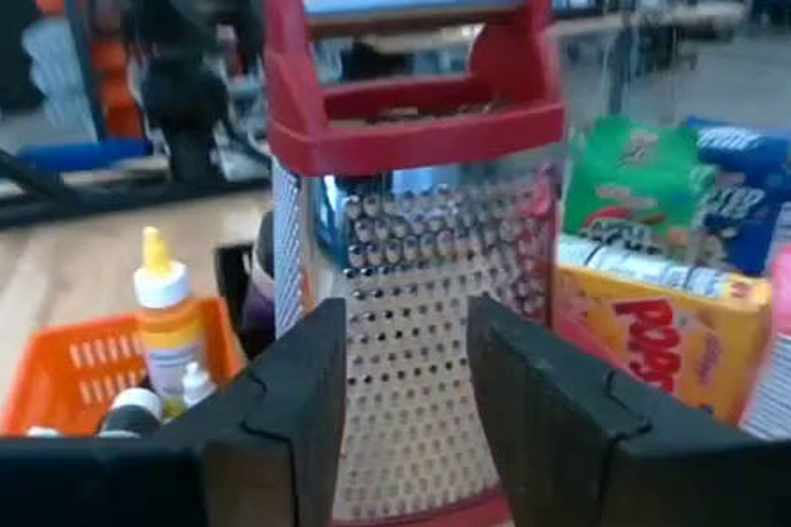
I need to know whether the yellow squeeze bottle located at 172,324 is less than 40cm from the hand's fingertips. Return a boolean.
True
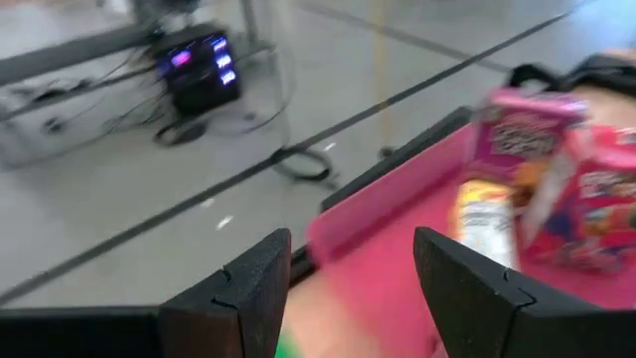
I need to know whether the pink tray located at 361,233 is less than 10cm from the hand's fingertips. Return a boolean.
False
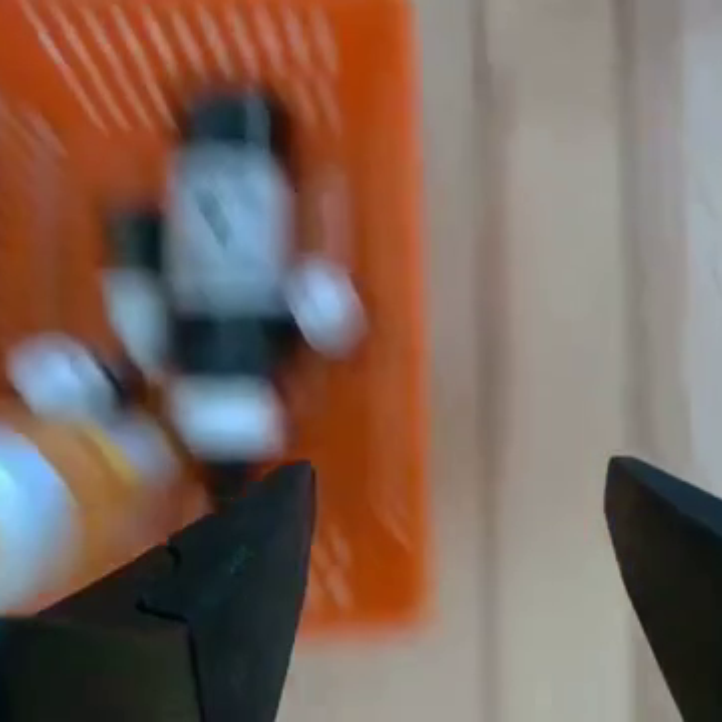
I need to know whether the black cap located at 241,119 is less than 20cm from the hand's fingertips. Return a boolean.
True
